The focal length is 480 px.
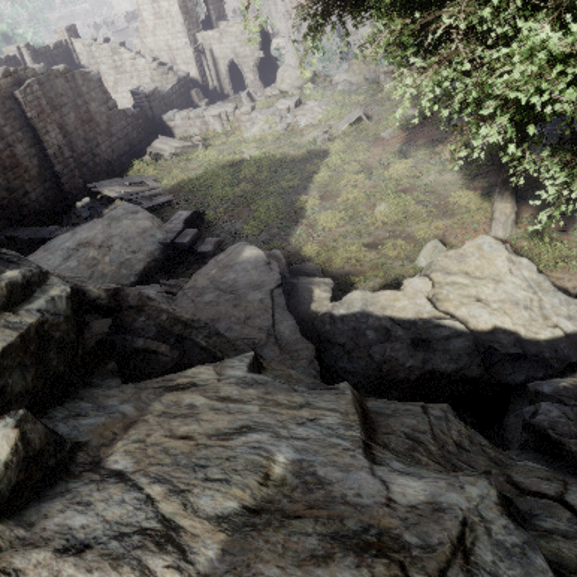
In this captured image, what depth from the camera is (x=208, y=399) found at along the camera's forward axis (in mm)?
4852

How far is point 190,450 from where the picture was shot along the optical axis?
393 centimetres

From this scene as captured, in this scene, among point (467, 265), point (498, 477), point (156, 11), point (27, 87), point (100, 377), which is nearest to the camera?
point (498, 477)

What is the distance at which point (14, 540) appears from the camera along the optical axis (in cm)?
319

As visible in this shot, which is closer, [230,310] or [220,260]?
[230,310]

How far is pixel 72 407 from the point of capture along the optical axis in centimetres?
522

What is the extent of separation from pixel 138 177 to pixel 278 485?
24.5m

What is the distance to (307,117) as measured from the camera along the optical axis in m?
26.4

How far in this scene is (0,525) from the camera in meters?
3.25

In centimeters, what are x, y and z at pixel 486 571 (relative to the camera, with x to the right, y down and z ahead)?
(101, 143, 272)

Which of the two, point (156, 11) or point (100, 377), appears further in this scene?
point (156, 11)

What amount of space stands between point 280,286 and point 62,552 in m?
9.21

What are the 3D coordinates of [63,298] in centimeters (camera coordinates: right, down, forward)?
(-297, 10, 626)

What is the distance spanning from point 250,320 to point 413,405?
615 centimetres

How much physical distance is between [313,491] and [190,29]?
133 ft

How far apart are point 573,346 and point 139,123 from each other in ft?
92.7

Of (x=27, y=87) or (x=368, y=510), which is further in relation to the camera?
(x=27, y=87)

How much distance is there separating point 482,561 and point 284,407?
2016mm

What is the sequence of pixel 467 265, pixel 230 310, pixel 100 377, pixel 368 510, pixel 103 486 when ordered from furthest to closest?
pixel 230 310, pixel 467 265, pixel 100 377, pixel 103 486, pixel 368 510

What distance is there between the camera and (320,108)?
26.8m

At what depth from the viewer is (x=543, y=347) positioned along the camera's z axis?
875 centimetres

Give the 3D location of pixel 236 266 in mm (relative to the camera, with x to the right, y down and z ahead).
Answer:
(-1468, -672, 13400)

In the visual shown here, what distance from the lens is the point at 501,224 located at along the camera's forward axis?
44.0 ft
